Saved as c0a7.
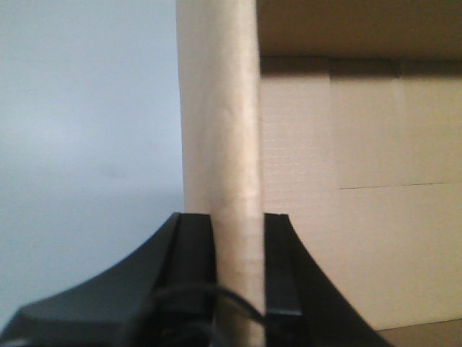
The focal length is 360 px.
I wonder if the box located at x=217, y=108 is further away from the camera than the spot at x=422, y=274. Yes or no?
no
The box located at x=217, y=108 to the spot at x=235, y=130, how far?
0.012 meters
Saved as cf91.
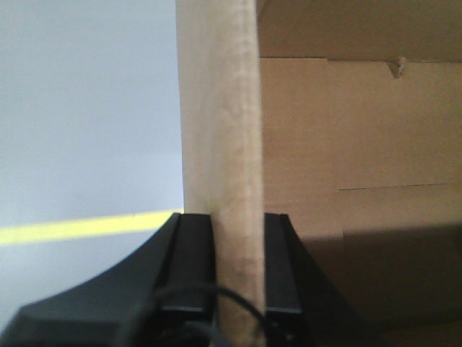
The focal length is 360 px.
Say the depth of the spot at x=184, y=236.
0.092 meters
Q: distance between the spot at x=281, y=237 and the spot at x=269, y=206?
0.244 meters
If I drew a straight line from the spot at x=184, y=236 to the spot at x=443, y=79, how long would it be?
0.411 meters
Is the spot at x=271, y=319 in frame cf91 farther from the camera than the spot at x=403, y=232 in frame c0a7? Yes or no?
no
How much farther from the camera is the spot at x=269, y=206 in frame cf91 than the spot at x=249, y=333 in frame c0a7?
0.247 meters
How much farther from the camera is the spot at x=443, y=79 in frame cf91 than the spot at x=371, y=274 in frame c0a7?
0.069 meters
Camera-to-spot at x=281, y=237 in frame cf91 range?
0.092 meters
